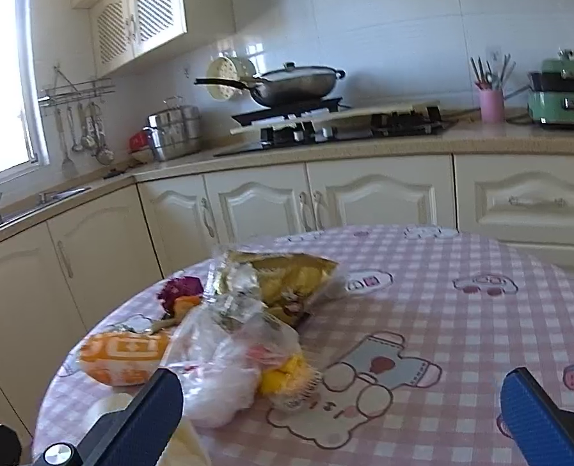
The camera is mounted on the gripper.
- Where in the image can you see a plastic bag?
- 228,369
